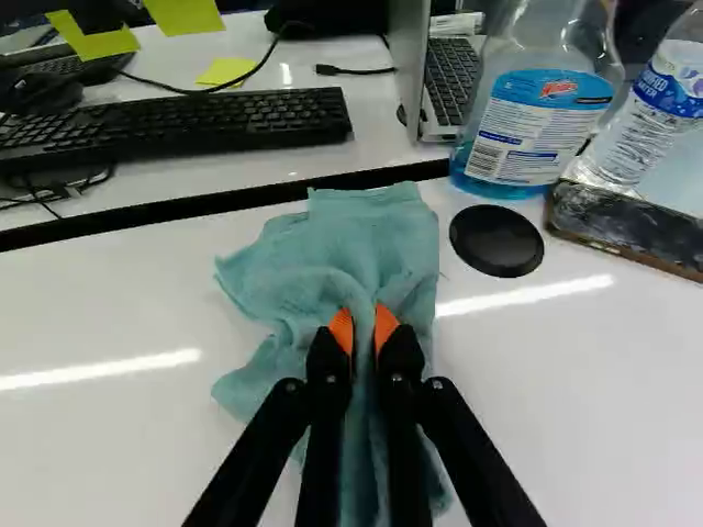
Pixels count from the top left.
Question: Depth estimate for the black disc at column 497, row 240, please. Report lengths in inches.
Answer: Roughly 10 inches from the viewpoint.

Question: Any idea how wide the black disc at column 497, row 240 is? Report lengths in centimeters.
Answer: Probably around 9 centimeters.

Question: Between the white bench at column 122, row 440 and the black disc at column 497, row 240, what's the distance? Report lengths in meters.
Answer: 0.34 meters or so.

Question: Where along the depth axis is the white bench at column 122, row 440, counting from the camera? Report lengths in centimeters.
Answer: It's roughly 17 centimeters from the lens.

